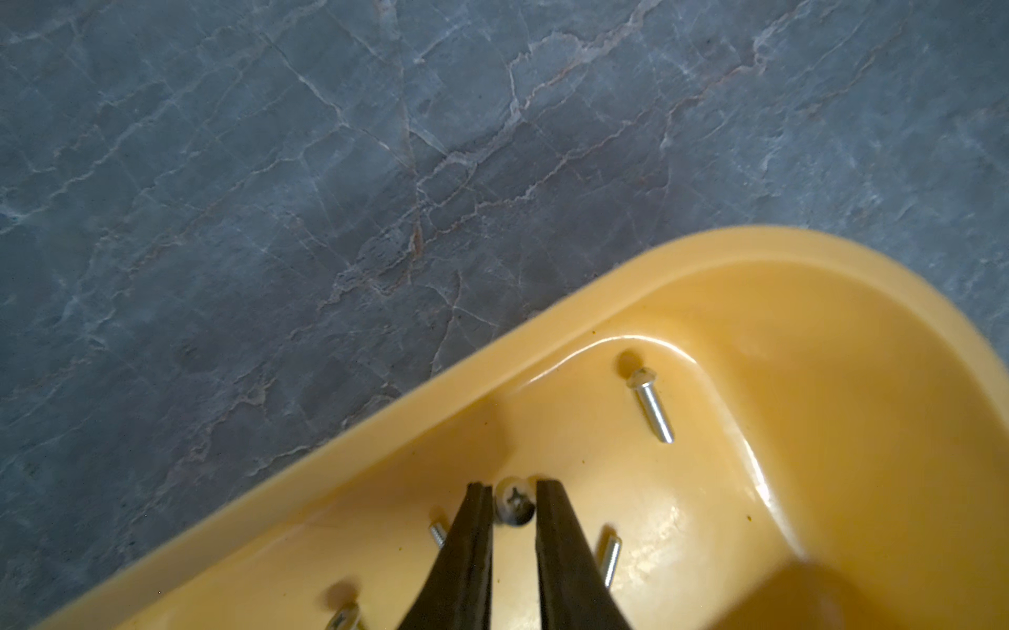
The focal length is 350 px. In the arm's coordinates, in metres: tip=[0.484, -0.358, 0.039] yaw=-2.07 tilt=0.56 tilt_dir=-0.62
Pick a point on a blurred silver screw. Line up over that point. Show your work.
Blurred silver screw: pixel (513, 502)
Spot straight below the gripper: (505, 479)
Gap right in the image ≈ 0.002 m
Gap up in the image ≈ -0.006 m
Image right, in the arm's axes = (cos(yaw), sin(yaw)) = (cos(-2.07), sin(-2.07)) = (-0.479, -0.878)
Image up, in the arm's axes = (-sin(yaw), cos(yaw)) = (0.878, -0.479)
Move = gap right × image right + gap up × image up = 0.002 × (-0.479, -0.878) + (-0.006) × (0.878, -0.479) = (-0.006, 0.001) m
Goal = tip + move = (0.484, -0.358) + (-0.006, 0.001) = (0.478, -0.357) m
Distance to move = √((-0.006)² + 0.001²) = 0.006 m
Lined up to begin with (within 0.02 m)? 0.006 < 0.02, so yes
